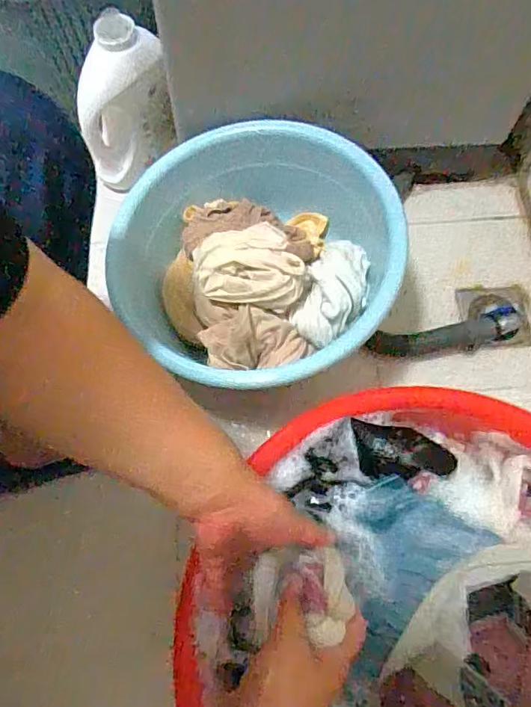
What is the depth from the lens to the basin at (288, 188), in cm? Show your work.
Edges: (104, 259), (406, 257)
Actual span parallel to the image plane ≈ 41.1 cm
Span in the image = √((406 − 104)² + (259 − 257)²) = 302 px
Focal length ≈ 510 px
Depth = focal length × actual span ÷ span in the image = 510 × 41.1 ÷ 302 = 69.4 cm
